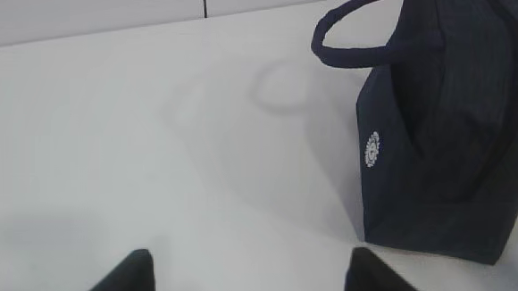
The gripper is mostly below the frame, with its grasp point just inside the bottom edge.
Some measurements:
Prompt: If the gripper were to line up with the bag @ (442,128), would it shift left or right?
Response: right

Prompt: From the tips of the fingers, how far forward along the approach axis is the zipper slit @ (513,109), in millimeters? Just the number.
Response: 138

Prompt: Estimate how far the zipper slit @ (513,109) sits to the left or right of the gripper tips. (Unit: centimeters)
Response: 15 to the right

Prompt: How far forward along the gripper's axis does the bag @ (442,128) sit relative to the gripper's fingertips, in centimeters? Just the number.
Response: 15

